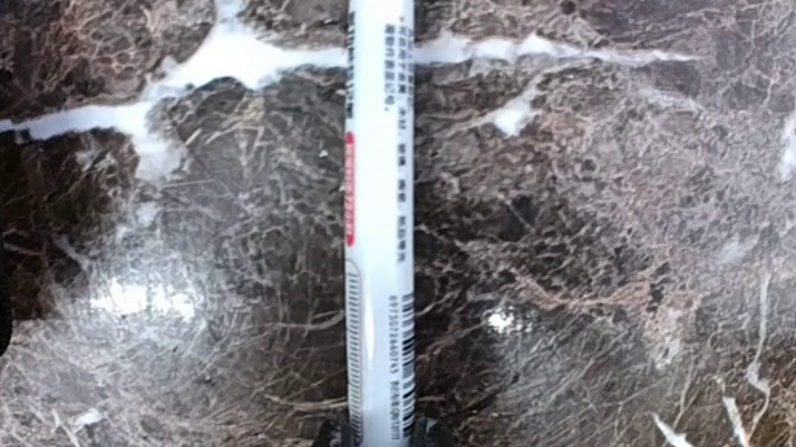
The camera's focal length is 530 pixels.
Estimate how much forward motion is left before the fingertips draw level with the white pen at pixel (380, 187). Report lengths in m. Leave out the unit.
0.012
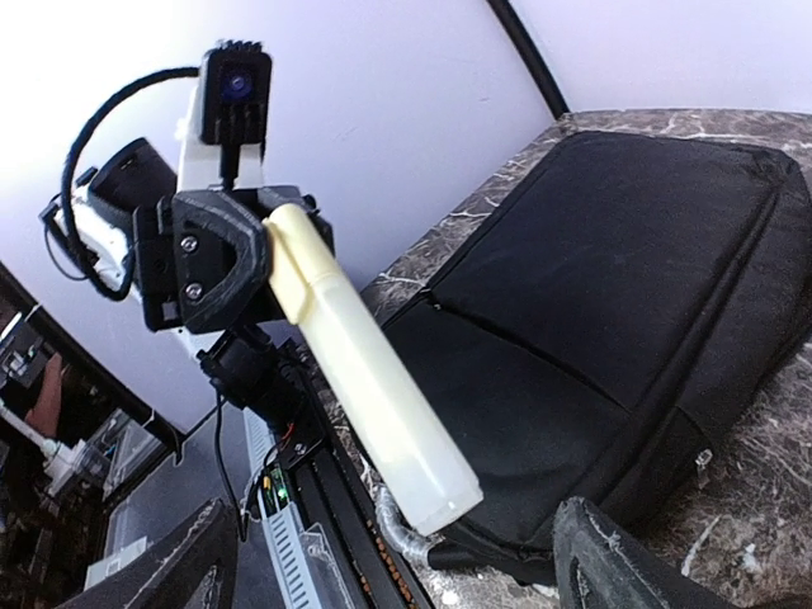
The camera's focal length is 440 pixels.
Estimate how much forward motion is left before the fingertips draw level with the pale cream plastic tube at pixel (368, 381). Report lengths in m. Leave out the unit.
0.031
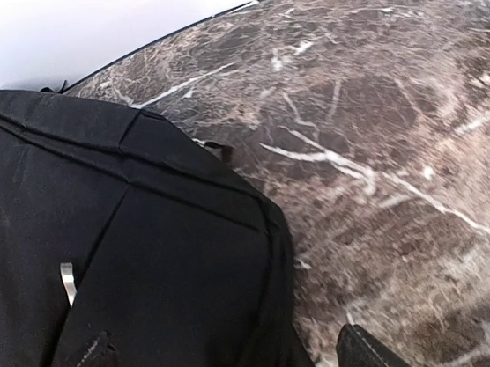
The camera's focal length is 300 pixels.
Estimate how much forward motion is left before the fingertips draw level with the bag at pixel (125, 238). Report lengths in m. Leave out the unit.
0.074
